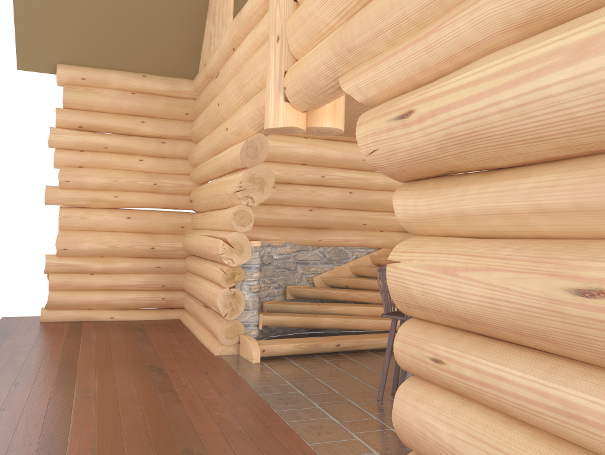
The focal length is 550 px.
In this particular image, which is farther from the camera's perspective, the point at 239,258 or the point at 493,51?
the point at 239,258

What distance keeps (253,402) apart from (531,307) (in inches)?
145

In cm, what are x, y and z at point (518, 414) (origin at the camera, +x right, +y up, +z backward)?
(85, -74, -216)

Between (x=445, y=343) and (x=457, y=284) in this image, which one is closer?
(x=457, y=284)

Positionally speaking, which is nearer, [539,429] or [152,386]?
[539,429]

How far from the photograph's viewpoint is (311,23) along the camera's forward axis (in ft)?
14.6

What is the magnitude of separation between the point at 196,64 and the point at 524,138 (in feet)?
28.3

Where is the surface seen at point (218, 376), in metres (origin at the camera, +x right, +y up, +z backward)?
(-0.94, -1.67, -6.10)

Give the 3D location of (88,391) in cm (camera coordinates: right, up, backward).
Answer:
(-211, -162, -538)

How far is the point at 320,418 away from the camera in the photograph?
481 centimetres

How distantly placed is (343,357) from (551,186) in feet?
18.0

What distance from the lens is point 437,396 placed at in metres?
2.68

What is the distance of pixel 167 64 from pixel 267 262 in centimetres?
417

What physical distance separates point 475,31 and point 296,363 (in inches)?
201

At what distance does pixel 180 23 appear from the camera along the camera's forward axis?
9.37 metres

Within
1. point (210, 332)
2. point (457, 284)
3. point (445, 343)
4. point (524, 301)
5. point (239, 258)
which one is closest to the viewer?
point (524, 301)

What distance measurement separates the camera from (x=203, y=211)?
952 centimetres

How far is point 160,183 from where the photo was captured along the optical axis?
385 inches

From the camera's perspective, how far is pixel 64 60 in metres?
9.26

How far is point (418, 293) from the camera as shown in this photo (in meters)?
2.74

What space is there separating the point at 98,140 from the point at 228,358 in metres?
4.70

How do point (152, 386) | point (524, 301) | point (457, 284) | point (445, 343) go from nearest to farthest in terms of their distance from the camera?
point (524, 301)
point (457, 284)
point (445, 343)
point (152, 386)

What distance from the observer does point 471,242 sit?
252cm
